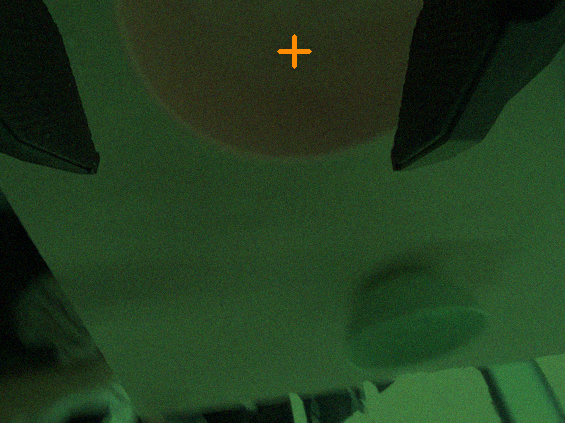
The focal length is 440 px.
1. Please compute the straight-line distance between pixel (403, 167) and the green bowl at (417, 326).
about 403 mm
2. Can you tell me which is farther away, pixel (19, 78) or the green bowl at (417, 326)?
the green bowl at (417, 326)
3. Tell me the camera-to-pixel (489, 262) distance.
about 429 mm
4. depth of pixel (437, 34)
about 72 mm
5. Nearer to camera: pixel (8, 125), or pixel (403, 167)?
pixel (8, 125)
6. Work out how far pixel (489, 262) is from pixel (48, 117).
about 431 mm
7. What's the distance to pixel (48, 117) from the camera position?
about 83 mm
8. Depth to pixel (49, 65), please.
about 82 mm
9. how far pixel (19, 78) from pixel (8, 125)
about 9 mm
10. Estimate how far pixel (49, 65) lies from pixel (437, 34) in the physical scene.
about 71 mm
